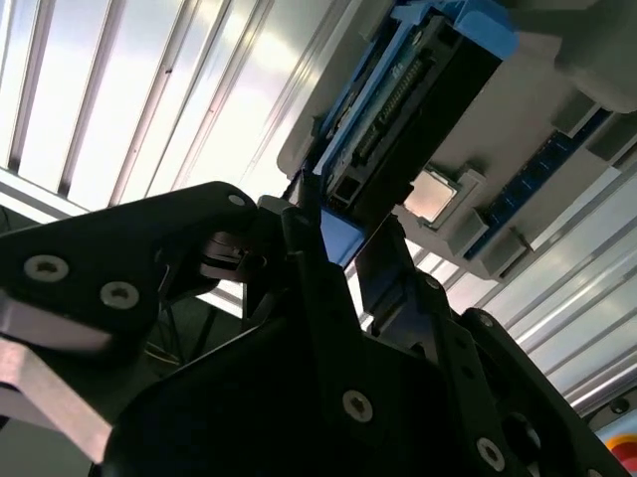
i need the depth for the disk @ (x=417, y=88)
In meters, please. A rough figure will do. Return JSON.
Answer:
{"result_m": 0.12}
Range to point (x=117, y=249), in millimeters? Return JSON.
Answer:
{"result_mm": 78}
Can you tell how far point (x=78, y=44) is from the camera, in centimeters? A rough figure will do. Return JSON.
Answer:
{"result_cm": 26}
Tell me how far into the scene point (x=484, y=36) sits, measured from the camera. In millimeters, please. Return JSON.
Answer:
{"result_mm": 104}
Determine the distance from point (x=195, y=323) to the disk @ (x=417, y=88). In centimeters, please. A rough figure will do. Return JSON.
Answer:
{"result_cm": 142}
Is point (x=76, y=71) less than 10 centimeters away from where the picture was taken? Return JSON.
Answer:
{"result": false}
